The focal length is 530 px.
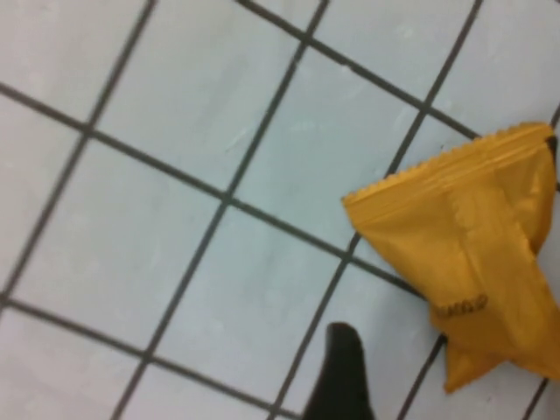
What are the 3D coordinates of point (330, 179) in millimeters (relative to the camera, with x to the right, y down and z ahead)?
(16, -13, 163)

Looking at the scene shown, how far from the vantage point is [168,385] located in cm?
16.0

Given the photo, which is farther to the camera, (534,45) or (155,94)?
(534,45)

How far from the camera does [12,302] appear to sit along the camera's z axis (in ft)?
0.48

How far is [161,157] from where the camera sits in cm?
15.2

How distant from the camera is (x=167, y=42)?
0.488ft

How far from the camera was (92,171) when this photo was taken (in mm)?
149

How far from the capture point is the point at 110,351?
156 millimetres

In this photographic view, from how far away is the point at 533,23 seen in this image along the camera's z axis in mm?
170

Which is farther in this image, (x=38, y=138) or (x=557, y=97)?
(x=557, y=97)

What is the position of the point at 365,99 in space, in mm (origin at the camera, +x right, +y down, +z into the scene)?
(27, -38, 163)

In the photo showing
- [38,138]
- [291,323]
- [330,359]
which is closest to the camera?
[330,359]

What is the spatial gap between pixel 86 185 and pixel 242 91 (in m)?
0.05

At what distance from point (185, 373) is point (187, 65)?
0.09 meters

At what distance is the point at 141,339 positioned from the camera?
0.16 meters

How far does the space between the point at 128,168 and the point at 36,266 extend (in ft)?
0.12

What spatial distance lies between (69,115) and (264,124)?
5.4 cm
